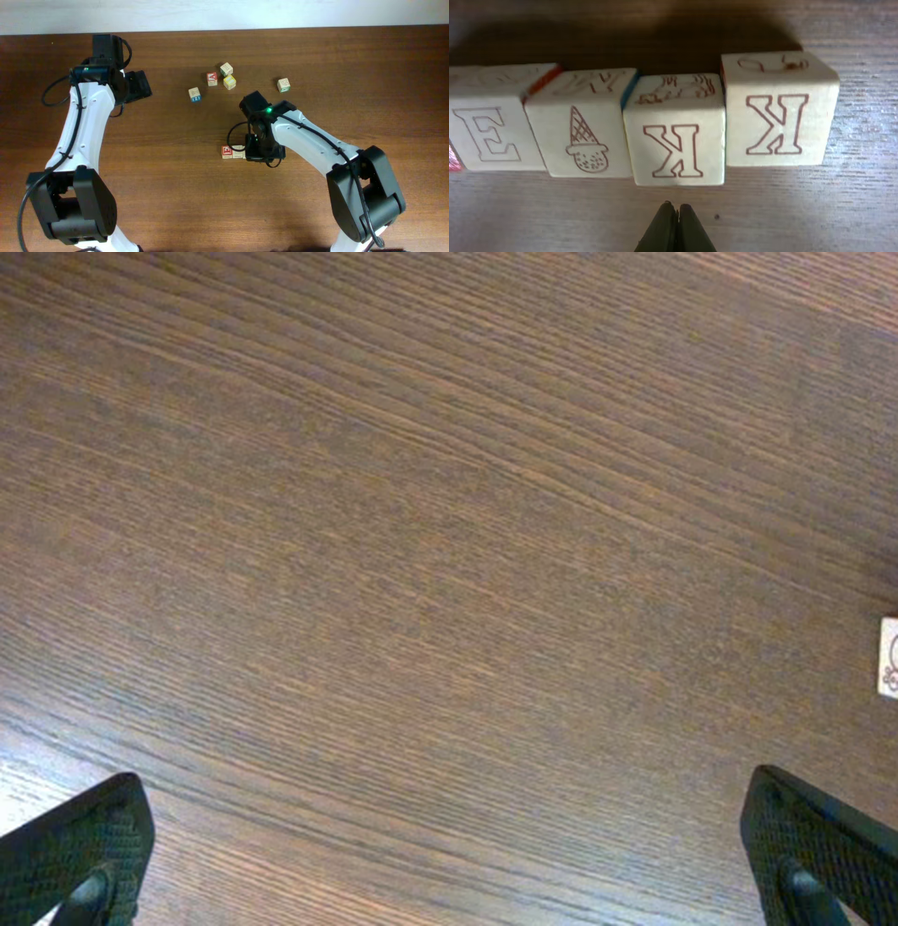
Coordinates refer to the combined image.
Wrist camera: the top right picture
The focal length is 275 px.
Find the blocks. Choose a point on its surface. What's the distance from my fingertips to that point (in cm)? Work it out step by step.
Where the fingertips would meet: pixel (674, 218), depth ≈ 9.5 cm
Blocks: pixel (636, 135), depth ≈ 8.4 cm
Forward = object depth - fingertip depth = 8.4 - 9.5 = -1.1 cm
Right of the fingertips ≈ -1.2 cm
Down from the fingertips ≈ -2.9 cm
Distance = sqrt(forward^2 + right^2 + down^2) = sqrt((-1.1)^2 + (-1.2)^2 + (-2.9)^2) = 3.3 cm
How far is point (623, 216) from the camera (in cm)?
14.6
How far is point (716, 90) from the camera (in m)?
0.087
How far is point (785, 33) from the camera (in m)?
0.095
